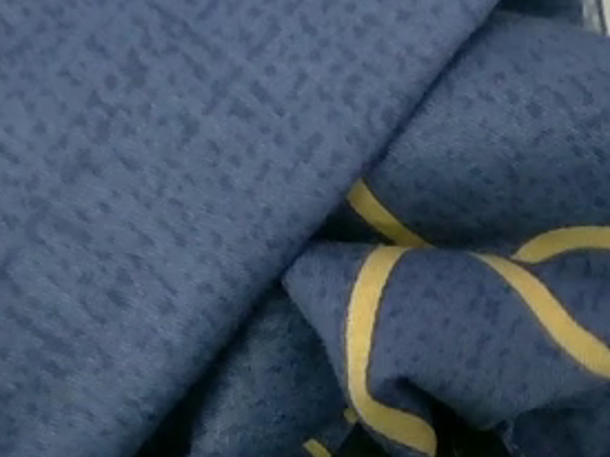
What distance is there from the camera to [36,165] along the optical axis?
12.6cm

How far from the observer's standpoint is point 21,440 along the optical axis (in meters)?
0.120

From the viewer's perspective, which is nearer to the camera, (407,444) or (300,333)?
(407,444)

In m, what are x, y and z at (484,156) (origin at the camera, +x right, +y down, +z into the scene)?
(0.023, -0.009, 0.110)

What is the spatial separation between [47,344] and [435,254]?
5.4 cm

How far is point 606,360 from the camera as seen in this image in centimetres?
10.1

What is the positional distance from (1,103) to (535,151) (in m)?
0.074

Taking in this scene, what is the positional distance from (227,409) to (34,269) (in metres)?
0.032

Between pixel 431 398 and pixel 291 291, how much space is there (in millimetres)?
24

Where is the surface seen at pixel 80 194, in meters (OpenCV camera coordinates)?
(-0.030, -0.004, 0.124)

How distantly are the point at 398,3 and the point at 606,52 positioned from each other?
29 millimetres

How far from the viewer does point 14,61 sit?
0.424 feet

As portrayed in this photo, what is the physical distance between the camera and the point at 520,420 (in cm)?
12.1

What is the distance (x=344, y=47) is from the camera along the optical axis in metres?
0.119

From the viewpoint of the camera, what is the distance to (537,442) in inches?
4.75

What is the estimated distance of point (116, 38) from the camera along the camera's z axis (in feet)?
0.419

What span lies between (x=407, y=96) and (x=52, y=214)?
0.051m

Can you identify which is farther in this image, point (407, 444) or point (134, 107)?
point (134, 107)

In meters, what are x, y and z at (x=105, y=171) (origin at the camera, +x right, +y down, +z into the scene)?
(-0.027, -0.008, 0.124)

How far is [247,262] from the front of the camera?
4.60 inches
